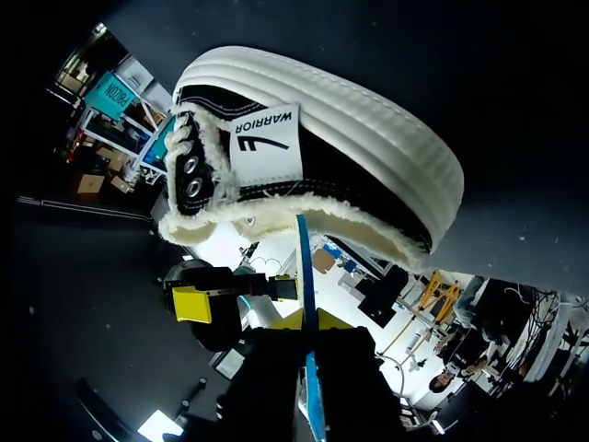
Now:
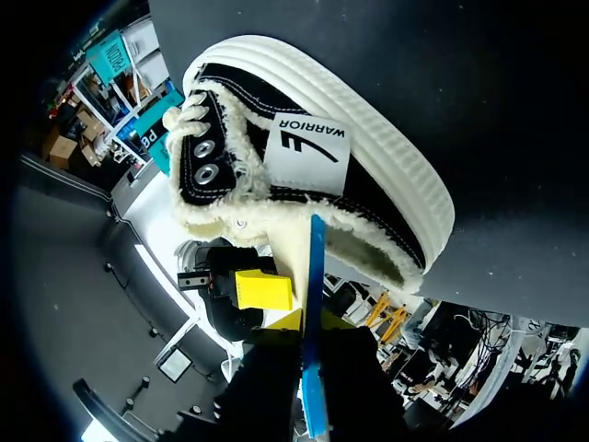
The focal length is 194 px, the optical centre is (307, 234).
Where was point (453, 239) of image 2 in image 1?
[468, 200]
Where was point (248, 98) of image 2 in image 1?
[215, 108]
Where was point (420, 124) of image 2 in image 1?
[379, 74]
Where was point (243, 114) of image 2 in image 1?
[214, 125]
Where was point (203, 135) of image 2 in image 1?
[190, 152]
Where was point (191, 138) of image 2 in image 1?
[182, 157]
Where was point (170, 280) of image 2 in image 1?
hidden
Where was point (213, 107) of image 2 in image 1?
[194, 124]
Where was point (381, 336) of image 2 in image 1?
[436, 316]
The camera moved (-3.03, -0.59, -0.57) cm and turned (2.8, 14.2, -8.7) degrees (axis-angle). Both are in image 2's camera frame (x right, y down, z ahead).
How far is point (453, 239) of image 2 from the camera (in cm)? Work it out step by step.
Same point in image 1: (468, 200)
Lens distortion: too large to triangulate
Depth ≈ 10.5 cm
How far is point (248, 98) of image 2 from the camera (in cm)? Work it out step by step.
Same point in image 1: (215, 108)
Lens distortion: too large to triangulate
Depth ≈ 8.1 cm
